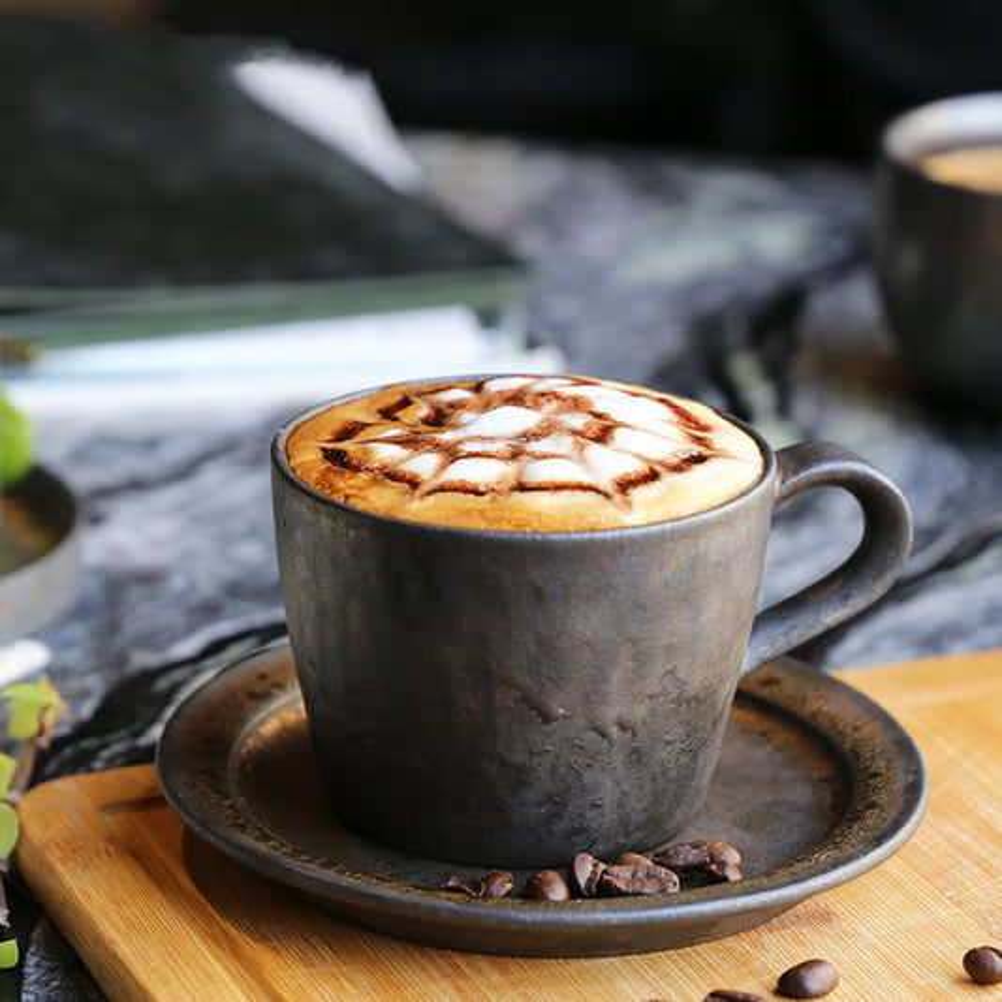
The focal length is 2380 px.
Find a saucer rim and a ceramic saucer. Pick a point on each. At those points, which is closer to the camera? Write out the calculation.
Saucer rim: pixel (602, 918), depth ≈ 41.0 cm
Ceramic saucer: pixel (756, 803), depth ≈ 47.8 cm
Comparison: 41.0 < 47.8
Closer to the camera: saucer rim
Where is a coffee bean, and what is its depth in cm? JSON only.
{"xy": [636, 878], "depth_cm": 43.7}
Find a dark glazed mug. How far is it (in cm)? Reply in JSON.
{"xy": [549, 658], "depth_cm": 43.0}
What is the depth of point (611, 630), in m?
0.430
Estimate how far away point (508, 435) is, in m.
0.452
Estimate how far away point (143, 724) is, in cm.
54.2
